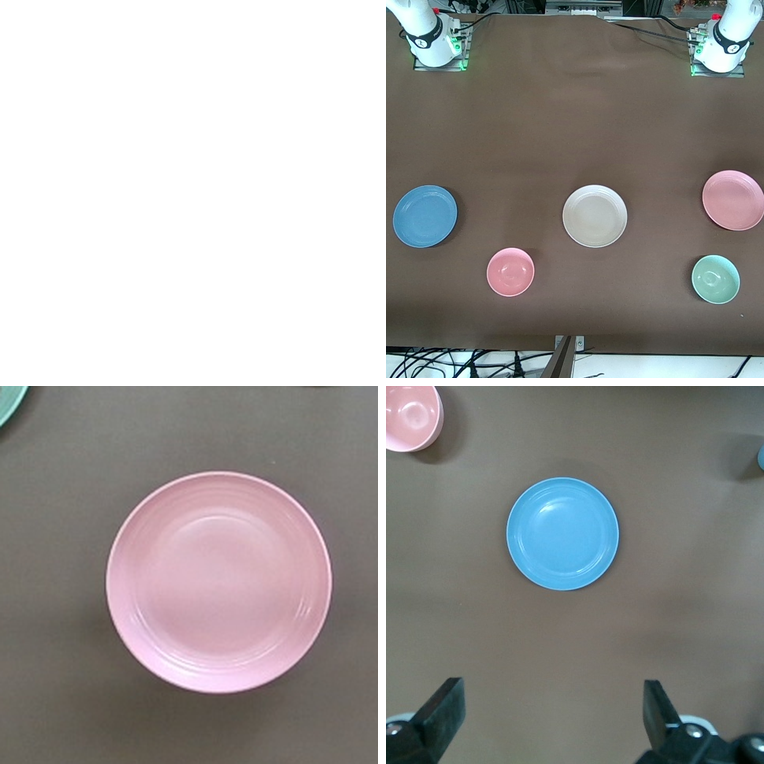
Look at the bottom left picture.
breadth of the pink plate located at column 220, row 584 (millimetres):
198
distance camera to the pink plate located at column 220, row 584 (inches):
22.2
